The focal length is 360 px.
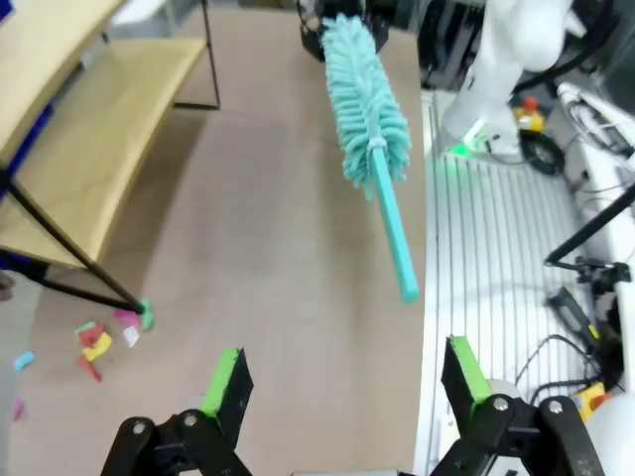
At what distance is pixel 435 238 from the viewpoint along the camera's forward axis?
2.420 ft

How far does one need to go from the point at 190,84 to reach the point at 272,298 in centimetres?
48.9

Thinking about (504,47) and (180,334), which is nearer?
(180,334)

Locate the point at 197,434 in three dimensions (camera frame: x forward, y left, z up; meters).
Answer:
(0.092, 0.036, -0.056)

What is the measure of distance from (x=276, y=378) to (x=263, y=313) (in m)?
0.090

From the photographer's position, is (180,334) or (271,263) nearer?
(180,334)

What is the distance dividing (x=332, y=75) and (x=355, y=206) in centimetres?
24.5

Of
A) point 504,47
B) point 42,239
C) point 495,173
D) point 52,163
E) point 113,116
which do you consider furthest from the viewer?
point 495,173

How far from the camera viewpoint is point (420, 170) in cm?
62.2

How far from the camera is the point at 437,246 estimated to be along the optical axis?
73.0 cm

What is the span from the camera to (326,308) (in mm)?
495

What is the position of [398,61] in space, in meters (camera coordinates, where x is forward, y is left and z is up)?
(0.768, -0.183, 0.433)

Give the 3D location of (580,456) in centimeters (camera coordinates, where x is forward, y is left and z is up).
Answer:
(6.5, -6.9, -5.7)

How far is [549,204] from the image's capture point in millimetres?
820

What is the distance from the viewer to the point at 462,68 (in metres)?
2.021

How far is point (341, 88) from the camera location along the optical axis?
352 mm

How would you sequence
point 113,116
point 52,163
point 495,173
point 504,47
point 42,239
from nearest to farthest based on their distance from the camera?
point 42,239 → point 52,163 → point 113,116 → point 504,47 → point 495,173

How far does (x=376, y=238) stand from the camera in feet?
1.807

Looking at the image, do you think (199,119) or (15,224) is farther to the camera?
(199,119)

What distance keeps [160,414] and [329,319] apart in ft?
0.874

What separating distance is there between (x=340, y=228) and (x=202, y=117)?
0.340 metres

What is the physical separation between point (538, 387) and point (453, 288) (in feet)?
0.921

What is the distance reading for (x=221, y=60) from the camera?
70.6 cm
